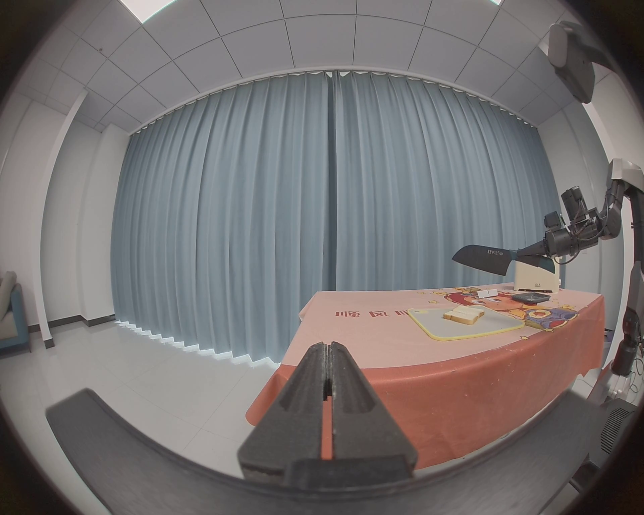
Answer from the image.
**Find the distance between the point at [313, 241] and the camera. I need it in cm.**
126.9 centimetres

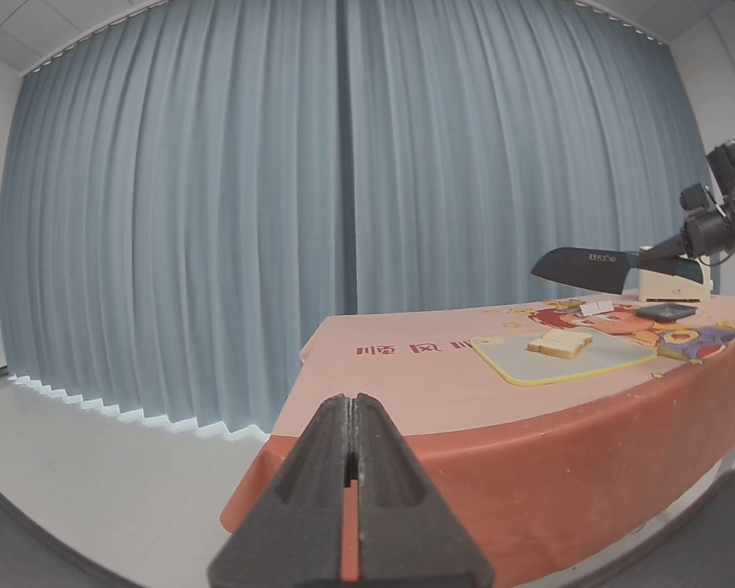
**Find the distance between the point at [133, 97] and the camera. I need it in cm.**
107.4 centimetres

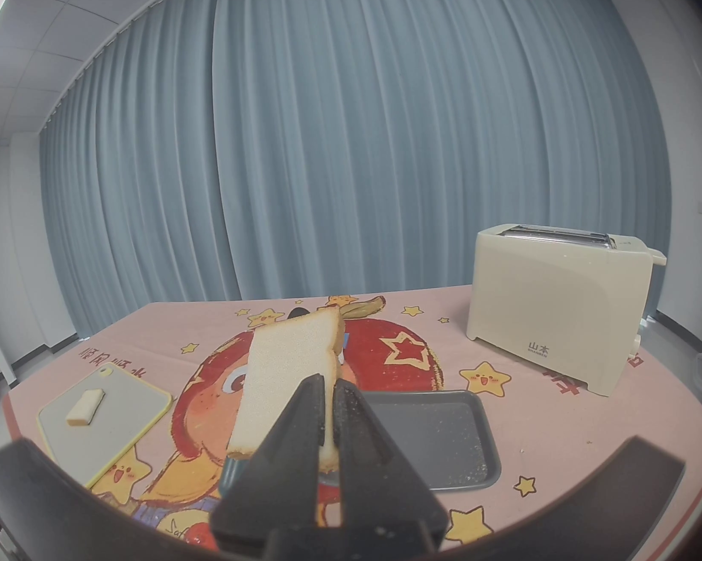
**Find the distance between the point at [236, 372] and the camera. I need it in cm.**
29.2 centimetres

